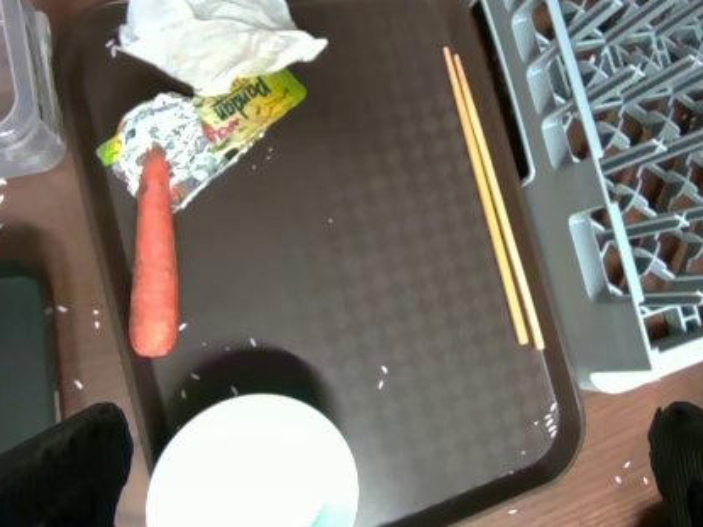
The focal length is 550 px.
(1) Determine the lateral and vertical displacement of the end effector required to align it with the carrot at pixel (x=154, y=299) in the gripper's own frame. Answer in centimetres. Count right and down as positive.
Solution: (-14.7, 11.0)
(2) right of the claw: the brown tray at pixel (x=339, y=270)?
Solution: no
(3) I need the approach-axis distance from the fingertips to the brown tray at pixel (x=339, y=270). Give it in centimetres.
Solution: 27.2
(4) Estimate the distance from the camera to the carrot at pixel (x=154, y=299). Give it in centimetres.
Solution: 33.7
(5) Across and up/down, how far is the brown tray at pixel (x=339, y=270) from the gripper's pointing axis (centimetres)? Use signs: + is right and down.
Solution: (-3.9, 12.2)
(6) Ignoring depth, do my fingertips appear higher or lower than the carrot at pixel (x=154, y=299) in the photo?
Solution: lower
